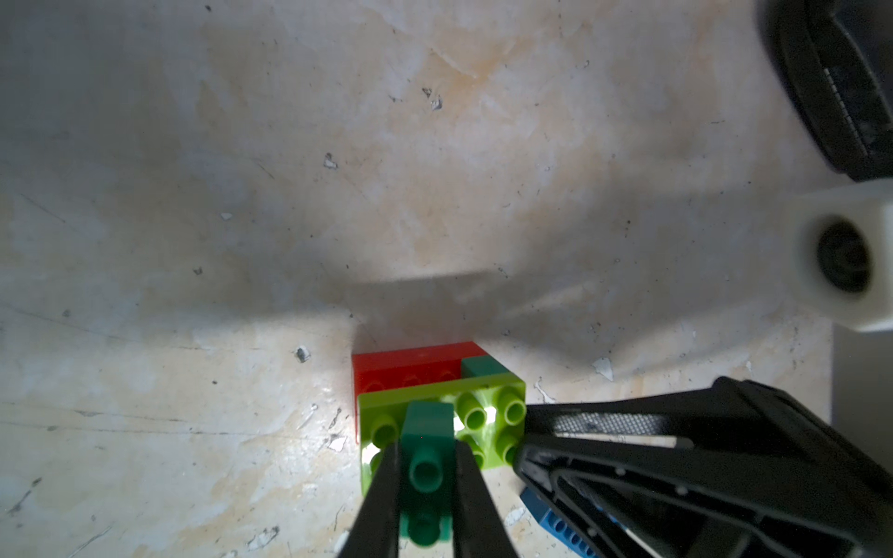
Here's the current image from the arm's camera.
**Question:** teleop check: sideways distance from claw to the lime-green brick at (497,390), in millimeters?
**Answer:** Approximately 24 mm to the right.

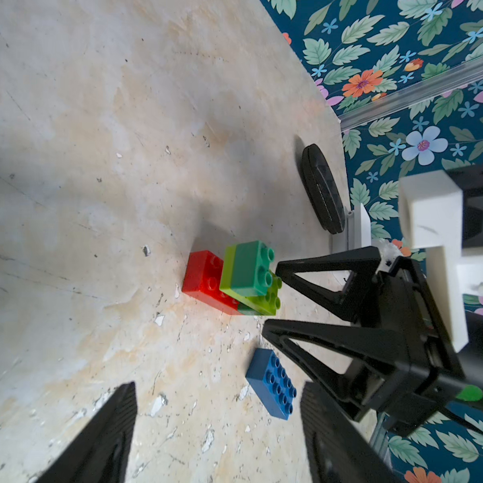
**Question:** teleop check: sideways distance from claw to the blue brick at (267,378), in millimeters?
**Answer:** Approximately 40 mm to the right.

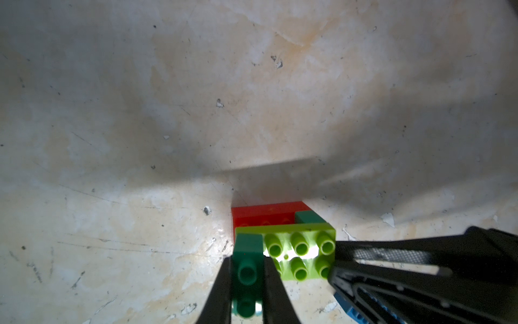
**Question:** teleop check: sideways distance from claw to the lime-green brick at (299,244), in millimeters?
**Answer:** Approximately 30 mm to the right.

